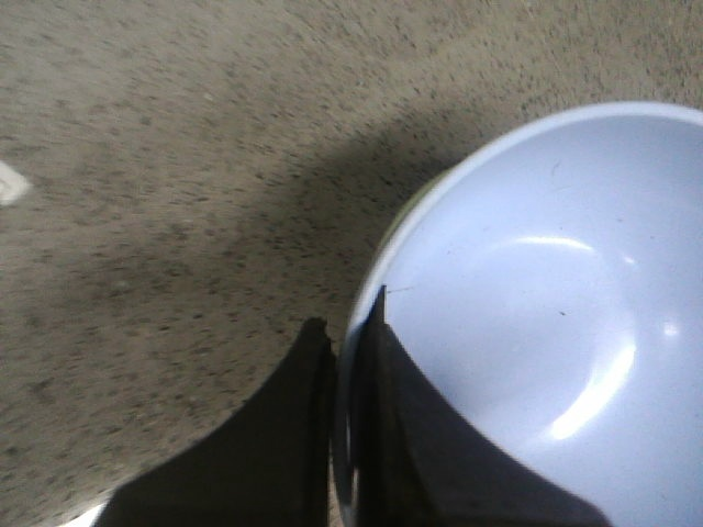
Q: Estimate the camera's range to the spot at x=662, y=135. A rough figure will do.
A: Roughly 13 centimetres.
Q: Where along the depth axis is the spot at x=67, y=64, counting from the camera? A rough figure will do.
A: Roughly 22 centimetres.
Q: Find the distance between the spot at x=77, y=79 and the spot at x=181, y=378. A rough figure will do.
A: Roughly 13 centimetres.
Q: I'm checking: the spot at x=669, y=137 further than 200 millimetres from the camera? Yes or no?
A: No.
